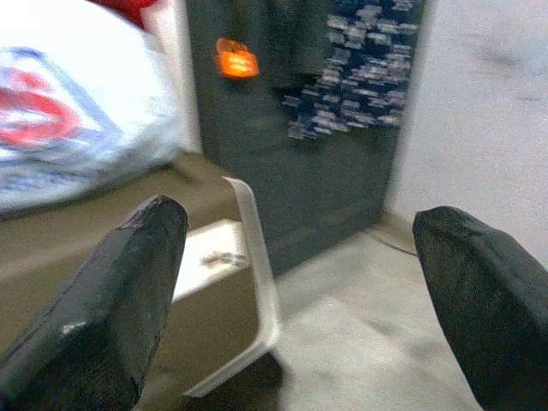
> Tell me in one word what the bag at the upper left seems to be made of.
Plastic
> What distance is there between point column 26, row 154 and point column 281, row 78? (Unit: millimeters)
roughly 646mm
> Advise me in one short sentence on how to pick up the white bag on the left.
Grip a loose fold of the bag gently and lift slowly so it doesn't tear or spill.
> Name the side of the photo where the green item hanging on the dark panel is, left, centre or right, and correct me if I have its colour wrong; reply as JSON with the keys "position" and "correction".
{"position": "centre", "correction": "The small item on the dark panel is orange, not green."}
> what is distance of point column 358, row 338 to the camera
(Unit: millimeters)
roughly 1024mm
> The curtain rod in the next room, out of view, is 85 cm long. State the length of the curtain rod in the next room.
85 cm
